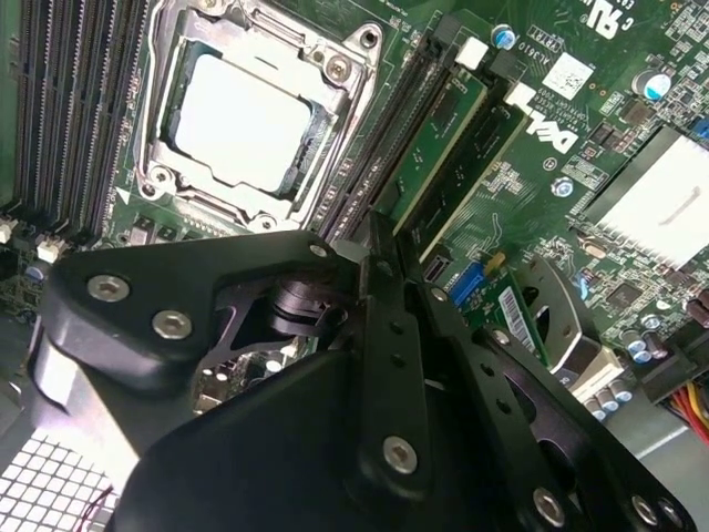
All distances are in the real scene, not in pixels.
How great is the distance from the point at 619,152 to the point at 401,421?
0.486ft

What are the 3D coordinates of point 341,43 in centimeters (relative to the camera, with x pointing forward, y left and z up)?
(14.8, 0.4, 7.4)

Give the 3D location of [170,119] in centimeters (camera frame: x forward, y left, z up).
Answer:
(16.4, 6.9, 5.4)

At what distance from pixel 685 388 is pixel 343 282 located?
182 millimetres

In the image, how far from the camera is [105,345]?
0.065 m

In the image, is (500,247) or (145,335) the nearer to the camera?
(145,335)

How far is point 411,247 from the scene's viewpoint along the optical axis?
15.0cm

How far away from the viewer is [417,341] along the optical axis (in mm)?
93

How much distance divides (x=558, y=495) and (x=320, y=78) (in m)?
0.138

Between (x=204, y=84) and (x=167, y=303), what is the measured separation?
0.107 meters

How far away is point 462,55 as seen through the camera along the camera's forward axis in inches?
5.31

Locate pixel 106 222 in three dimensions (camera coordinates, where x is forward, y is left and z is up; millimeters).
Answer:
(198, 112, 19)

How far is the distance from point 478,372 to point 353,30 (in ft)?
0.387

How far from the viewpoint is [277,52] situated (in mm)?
147

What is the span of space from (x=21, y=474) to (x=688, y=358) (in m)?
0.301

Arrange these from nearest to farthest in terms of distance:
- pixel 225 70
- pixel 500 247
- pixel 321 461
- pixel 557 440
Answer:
pixel 321 461
pixel 557 440
pixel 225 70
pixel 500 247

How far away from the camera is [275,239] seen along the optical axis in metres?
0.108

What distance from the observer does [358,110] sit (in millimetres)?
160

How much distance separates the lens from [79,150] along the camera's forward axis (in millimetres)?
174

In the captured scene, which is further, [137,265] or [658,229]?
[658,229]

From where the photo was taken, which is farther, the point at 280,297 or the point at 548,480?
the point at 280,297

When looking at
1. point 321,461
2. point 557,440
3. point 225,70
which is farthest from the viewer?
point 225,70

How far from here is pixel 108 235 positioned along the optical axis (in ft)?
0.662
